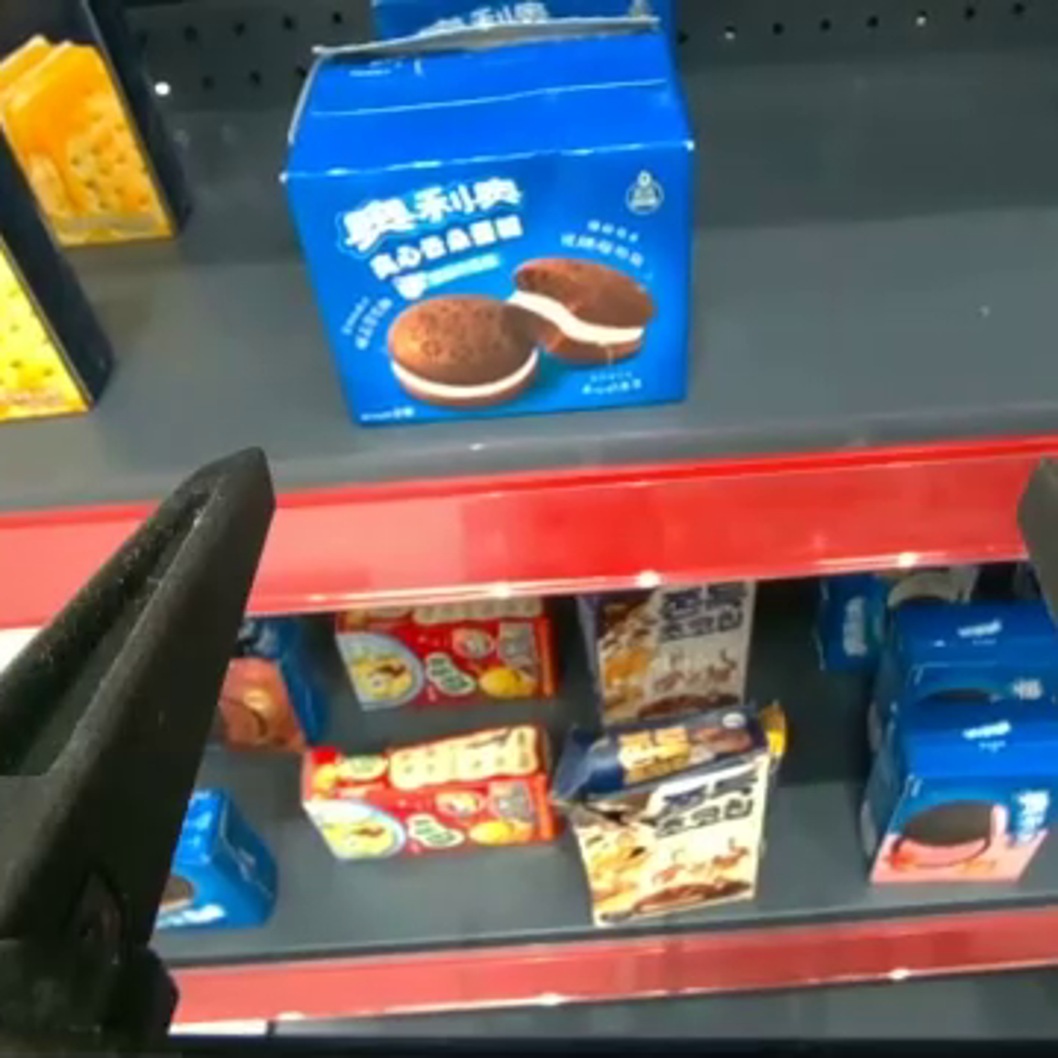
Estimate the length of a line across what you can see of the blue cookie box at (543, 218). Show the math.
Physical size ~ 10.1 cm
Edge pixels: (300, 239), (689, 207)
Apparent size = sqrt((689 - 300)**2 + (239 - 207)**2) = 390 px
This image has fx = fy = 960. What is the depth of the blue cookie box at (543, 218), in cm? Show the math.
Depth = focal length * physical size / apparent size = 960 * 10.1 / 390 = 24.9 cm
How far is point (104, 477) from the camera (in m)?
0.289
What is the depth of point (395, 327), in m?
0.270
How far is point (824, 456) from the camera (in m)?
0.283
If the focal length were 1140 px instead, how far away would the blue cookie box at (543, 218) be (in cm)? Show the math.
Depth = focal length * physical size / apparent size = 1140 * 10.1 / 390 = 29.5 cm
